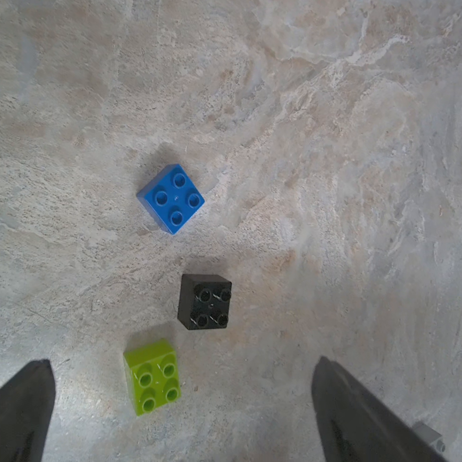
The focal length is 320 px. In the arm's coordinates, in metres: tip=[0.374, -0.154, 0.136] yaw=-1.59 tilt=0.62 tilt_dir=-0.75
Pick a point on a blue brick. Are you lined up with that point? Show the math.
Blue brick: pixel (170, 197)
Spot straight below the gripper: (104, 273)
Gap right in the image ≈ 0.037 m
Gap up in the image ≈ 0.046 m
Image right, in the arm's axes = (cos(yaw), sin(yaw)) = (cos(-1.59), sin(-1.59)) = (-0.019, -1.000)
Image up, in the arm's axes = (-sin(yaw), cos(yaw)) = (1.000, -0.019)
Move = gap right × image right + gap up × image up = 0.037 × (-0.019, -1.000) + 0.046 × (1.000, -0.019) = (0.045, -0.038) m
Target = tip + move = (0.374, -0.154) + (0.045, -0.038) = (0.419, -0.192) m
Distance to move = √(0.045² + (-0.038)²) = 0.059 m
Lined up (within 0.02 m)? 0.059 ≥ 0.02, so no
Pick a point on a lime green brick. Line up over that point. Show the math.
Lime green brick: pixel (151, 364)
Spot straight below the gripper: (104, 273)
Gap right in the image ≈ 0.026 m
Gap up in the image ≈ -0.053 m
Image right, in the arm's axes = (cos(yaw), sin(yaw)) = (cos(-1.59), sin(-1.59)) = (-0.019, -1.000)
Image up, in the arm's axes = (-sin(yaw), cos(yaw)) = (1.000, -0.019)
Move = gap right × image right + gap up × image up = 0.026 × (-0.019, -1.000) + (-0.053) × (1.000, -0.019) = (-0.053, -0.025) m
Target = tip + move = (0.374, -0.154) + (-0.053, -0.025) = (0.321, -0.179) m
Distance to move = √((-0.053)² + (-0.025)²) = 0.059 m
Lined up before moving (within 0.02 m)? 0.059 ≥ 0.02, so no
